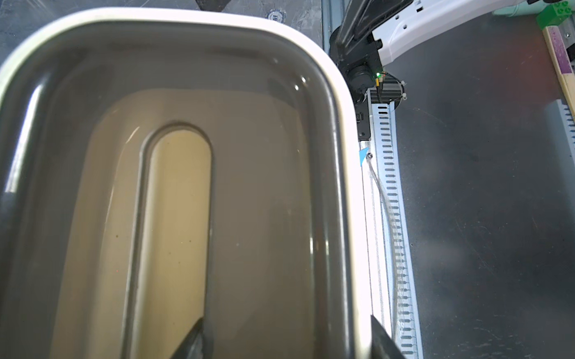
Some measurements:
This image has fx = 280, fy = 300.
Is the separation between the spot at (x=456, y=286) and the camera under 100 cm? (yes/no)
Yes.

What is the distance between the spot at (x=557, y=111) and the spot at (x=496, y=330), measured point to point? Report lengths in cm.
About 41.6 cm.

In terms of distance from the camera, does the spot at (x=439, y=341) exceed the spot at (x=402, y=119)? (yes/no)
No.

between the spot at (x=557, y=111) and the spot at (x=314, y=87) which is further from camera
The spot at (x=557, y=111).

